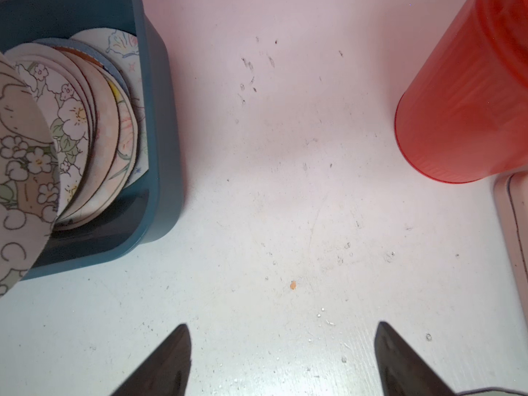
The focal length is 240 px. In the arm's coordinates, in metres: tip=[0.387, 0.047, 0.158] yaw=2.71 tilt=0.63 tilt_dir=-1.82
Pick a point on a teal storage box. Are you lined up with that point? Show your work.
Teal storage box: pixel (53, 9)
Where the gripper would land, going straight down: (306, 277)
Offset right in the picture: about -0.253 m
Offset up in the picture: about 0.247 m
Picture right, in the arm's axes = (cos(yaw), sin(yaw)) = (cos(2.71), sin(2.71)) = (-0.908, 0.418)
Picture up, in the arm's axes = (-sin(yaw), cos(yaw)) = (-0.418, -0.908)
Move = offset right * picture right + offset up * picture up = -0.253 * (-0.908, 0.418) + 0.247 * (-0.418, -0.908) = (0.126, -0.330) m
Goal = tip + move = (0.387, 0.047) + (0.126, -0.330) = (0.513, -0.283) m
Distance to move = sqrt(0.126^2 + (-0.330)^2) = 0.353 m
Lined up (within 0.02 m)? 0.353 >= 0.02, so no
